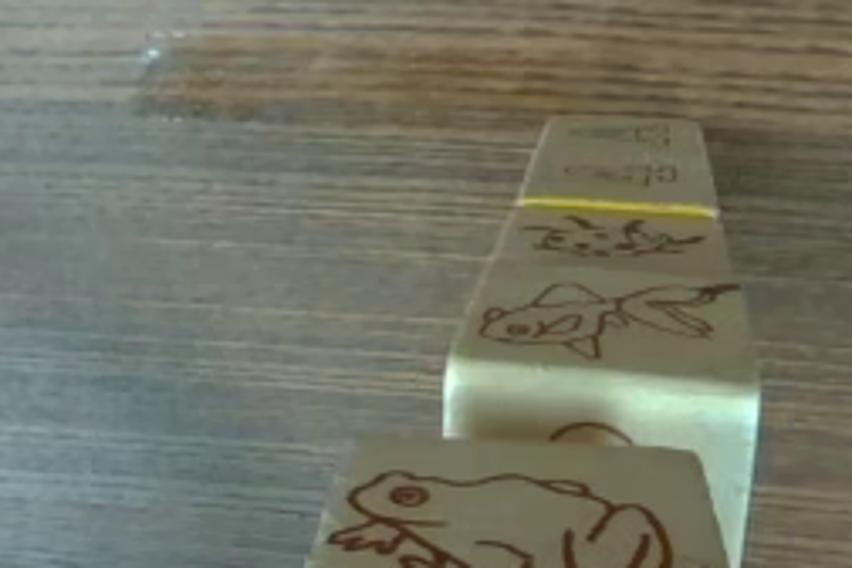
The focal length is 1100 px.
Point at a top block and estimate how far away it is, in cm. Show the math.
Pixel: (617, 163)
Edge pixels: (532, 167), (708, 167)
Size in the image = 708 − 532 = 176 px
Physical size ≈ 2.9 cm
Depth = focal length × physical size ÷ size in the image = 1100 × 2.9 ÷ 176 = 18.1 cm
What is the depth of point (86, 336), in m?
0.248
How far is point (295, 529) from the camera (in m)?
0.258
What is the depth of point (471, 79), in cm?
21.8
